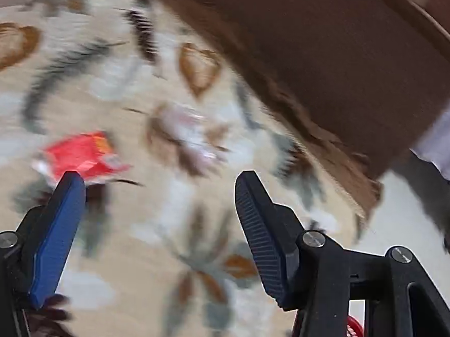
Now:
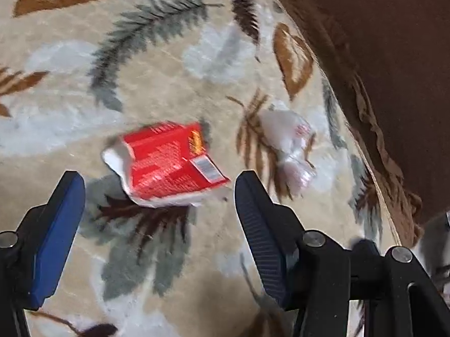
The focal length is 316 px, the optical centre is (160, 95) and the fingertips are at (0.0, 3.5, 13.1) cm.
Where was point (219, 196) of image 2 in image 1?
[126, 180]
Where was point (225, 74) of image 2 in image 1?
[122, 92]
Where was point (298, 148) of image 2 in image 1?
[196, 134]
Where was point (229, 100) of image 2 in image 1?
[128, 110]
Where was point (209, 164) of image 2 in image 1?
[114, 158]
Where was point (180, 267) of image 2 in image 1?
[103, 236]
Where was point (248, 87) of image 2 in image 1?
[145, 98]
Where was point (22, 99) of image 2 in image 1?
out of view
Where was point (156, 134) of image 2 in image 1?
[68, 143]
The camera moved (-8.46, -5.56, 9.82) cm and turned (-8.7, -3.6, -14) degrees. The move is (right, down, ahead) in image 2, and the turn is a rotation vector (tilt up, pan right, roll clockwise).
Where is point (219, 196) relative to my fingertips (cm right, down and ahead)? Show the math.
Match in image 1: (126, 180)
Lens distortion: small
Without the rotation = (126, 180) rotated by (8.7, 3.6, 14) degrees = (133, 122)
Parallax in x = 133 - 219 = -86 px
Pixels from centre = 133 - 160 = -27 px
Depth = (focal length * move right - pixels from centre * move ahead) / parallax = (316 * (-8.46) - (-27) * 9.82) / (-86) = (-2673.36 - (-265.14)) / (-86) = -2408.22 / (-86) = 28.0 cm
Right of the camera ≈ 5.5 cm
Down from the camera ≈ 9.3 cm
Offset = (right, down, depth) - fingertips = (5.5, 9.3, 28.0) - (0.0, 3.5, 13.1) = (5.5, 5.8, 14.9) cm
Is that point where the fingertips would close? no
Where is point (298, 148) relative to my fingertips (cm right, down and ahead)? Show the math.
Match in image 1: (196, 134)
Lens distortion: too large to triangulate
Depth by eye ≈ 32.2 cm
Right of the camera ≈ 15.1 cm
Down from the camera ≈ 5.8 cm
Offset = (right, down, depth) - fingertips = (15.1, 5.8, 32.2) - (0.0, 3.5, 13.1) = (15.1, 2.3, 19.1) cm
Is that point where the fingertips would close? no
